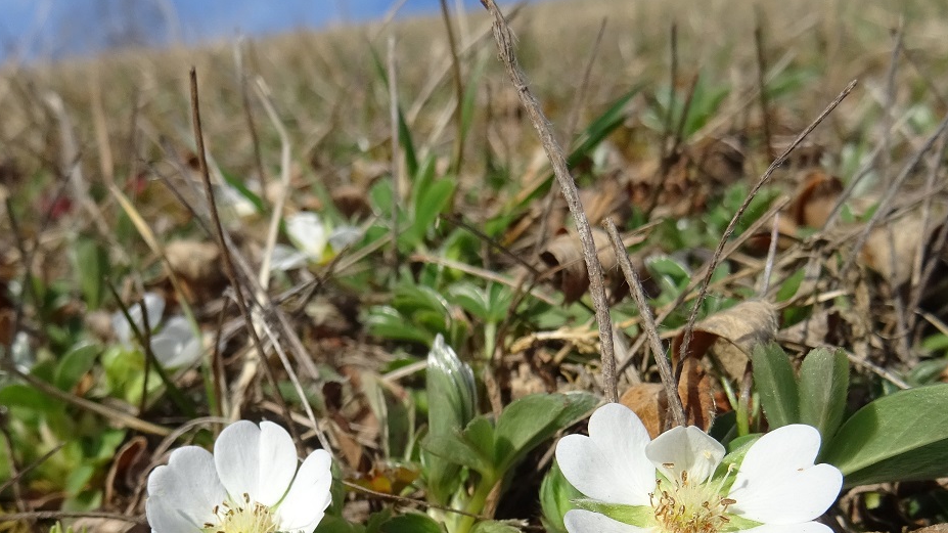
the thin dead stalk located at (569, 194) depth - 85 mm
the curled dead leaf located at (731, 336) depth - 88 mm
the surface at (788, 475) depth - 81 mm
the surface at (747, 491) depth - 83 mm
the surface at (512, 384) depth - 113 mm
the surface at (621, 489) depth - 84 mm
